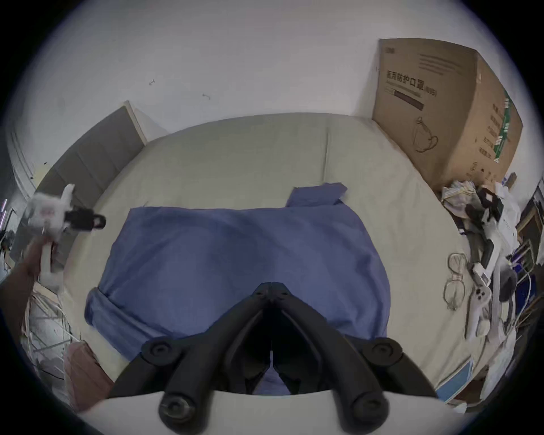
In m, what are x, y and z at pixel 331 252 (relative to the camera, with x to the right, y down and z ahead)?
(0.096, 0.057, 0.246)

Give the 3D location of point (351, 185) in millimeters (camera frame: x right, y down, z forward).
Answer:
(194, -81, 360)

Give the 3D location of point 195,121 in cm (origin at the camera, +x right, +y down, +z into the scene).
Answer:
(-46.7, -59.3, 79.9)

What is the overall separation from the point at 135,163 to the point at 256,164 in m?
0.777

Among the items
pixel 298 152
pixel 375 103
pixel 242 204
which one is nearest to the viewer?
pixel 242 204

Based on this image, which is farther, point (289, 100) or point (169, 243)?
point (289, 100)

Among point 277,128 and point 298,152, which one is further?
point 277,128

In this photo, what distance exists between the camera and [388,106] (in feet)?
1.664

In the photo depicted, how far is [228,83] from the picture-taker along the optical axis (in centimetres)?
62.9

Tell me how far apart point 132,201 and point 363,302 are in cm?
70.5

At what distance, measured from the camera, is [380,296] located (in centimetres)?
19.2

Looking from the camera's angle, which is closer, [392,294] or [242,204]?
[392,294]

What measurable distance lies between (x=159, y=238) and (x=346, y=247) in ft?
1.242

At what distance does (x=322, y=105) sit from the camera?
2.281 feet

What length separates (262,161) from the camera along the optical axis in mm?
453

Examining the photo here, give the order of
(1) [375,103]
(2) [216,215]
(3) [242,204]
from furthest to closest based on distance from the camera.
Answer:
(1) [375,103] > (3) [242,204] > (2) [216,215]

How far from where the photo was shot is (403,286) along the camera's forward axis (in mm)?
205

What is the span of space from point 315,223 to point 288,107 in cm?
75.0

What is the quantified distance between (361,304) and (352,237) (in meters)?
0.116

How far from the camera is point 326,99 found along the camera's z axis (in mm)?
667

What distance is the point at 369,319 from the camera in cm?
17.9

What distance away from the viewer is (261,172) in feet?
1.368

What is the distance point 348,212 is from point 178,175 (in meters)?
0.517
